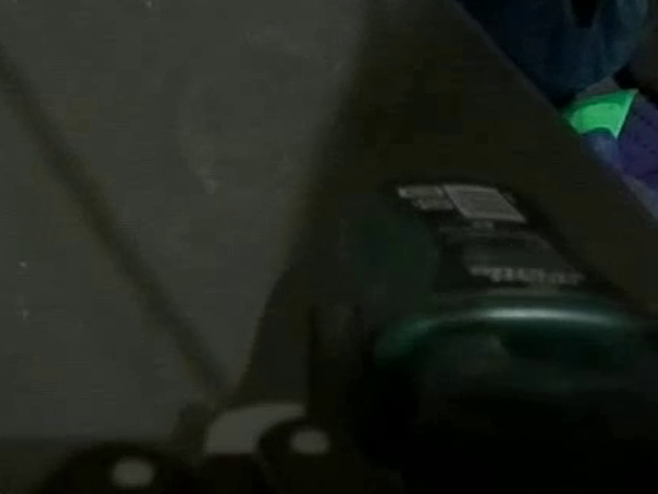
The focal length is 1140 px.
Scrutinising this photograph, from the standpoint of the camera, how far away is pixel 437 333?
5.79 inches

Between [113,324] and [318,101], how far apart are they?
0.09m

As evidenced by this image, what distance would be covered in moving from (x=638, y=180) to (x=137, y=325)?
1004 mm

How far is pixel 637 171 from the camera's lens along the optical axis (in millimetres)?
1264

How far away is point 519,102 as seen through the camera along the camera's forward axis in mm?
327

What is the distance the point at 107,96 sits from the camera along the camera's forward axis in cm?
32.7

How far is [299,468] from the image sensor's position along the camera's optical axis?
0.391 feet

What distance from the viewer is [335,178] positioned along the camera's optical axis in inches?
13.17

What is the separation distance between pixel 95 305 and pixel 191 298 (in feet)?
0.10

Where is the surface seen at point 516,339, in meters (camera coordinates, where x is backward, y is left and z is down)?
(-0.147, -0.024, 0.012)

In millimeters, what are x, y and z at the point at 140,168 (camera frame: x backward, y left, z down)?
(-334, 56, -23)

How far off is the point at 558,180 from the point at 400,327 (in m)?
0.20

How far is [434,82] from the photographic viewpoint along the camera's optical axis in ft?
1.07

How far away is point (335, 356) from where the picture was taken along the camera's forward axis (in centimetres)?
14.8

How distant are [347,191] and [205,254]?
47mm

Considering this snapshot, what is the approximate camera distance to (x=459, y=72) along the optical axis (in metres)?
0.32

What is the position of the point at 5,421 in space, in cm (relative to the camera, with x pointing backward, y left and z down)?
(-36.1, 10.3, 5.6)

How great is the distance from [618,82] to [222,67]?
0.99 m
